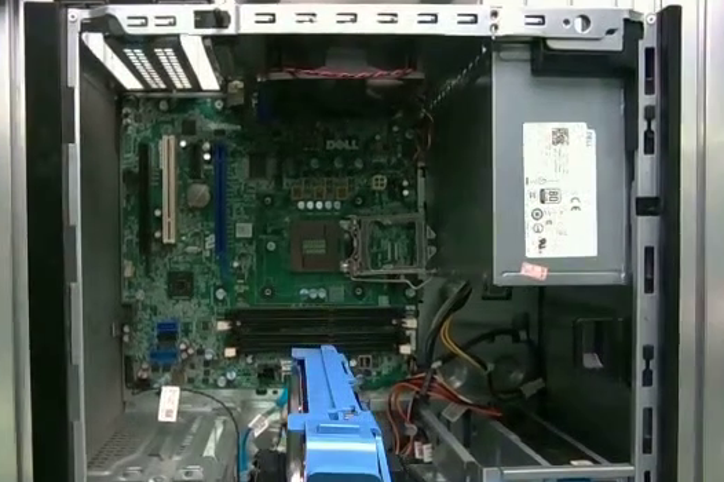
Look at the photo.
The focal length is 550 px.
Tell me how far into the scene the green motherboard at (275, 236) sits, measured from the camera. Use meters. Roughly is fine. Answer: Approximately 0.45 m.
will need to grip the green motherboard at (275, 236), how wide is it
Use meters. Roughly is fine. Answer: Around 0.25 m across.
